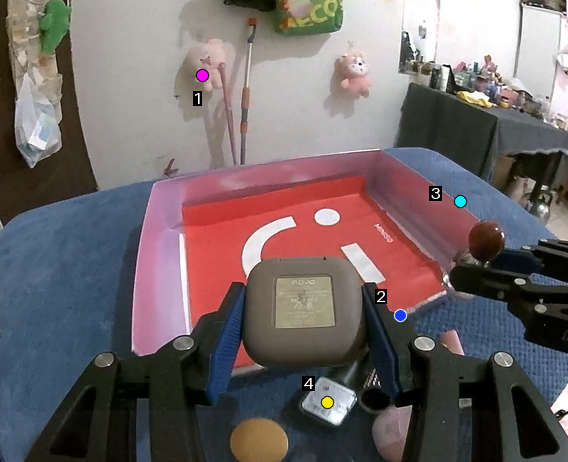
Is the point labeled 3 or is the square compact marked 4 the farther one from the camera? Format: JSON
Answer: {"value": "point labeled 3"}
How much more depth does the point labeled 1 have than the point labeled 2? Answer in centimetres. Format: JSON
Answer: {"value_cm": 96.1}
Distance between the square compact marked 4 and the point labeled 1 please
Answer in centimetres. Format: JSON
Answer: {"value_cm": 125.5}
